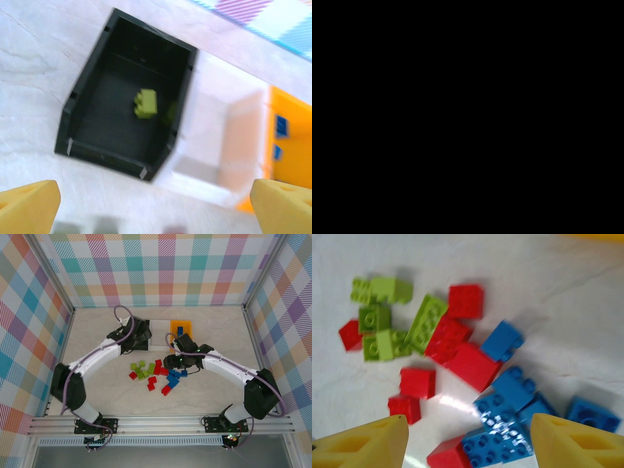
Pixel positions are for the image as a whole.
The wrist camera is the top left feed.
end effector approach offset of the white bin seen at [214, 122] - 0.220 m
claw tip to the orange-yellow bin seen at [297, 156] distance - 0.331 m
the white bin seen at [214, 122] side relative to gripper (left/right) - Right
